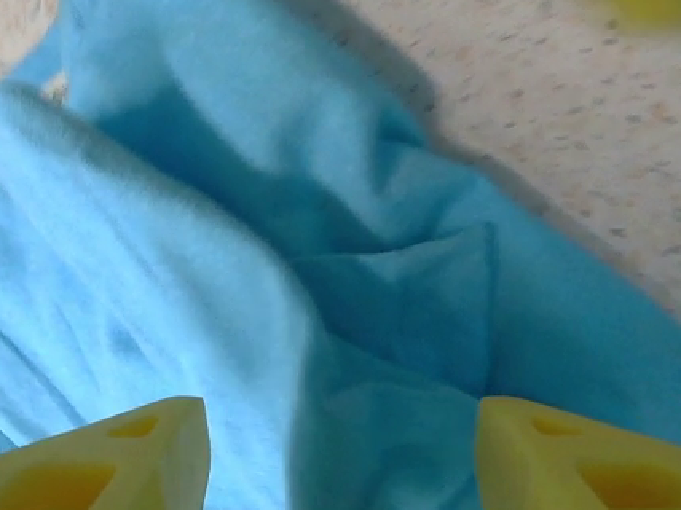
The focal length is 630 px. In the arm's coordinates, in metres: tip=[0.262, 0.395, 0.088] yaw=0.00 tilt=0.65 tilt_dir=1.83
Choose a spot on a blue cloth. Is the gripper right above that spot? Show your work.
Blue cloth: pixel (232, 228)
Where the gripper would land: (373, 394)
Gap right in the picture ≈ -0.027 m
Gap up in the picture ≈ 0.033 m
Picture right, in the arm's axes = (cos(yaw), sin(yaw)) = (cos(0.00), sin(0.00)) = (1.000, 0.000)
Picture up, in the arm's axes = (-sin(yaw), cos(yaw)) = (0.000, 1.000)
Move = gap right × picture right + gap up × picture up = -0.027 × (1.000, 0.000) + 0.033 × (0.000, 1.000) = (-0.027, 0.033) m
Goal = tip + move = (0.262, 0.395) + (-0.027, 0.033) = (0.235, 0.428) m
Length of the move = √((-0.027)² + 0.033²) = 0.043 m
Lined up (within 0.02 m)? 0.043 ≥ 0.02, so no
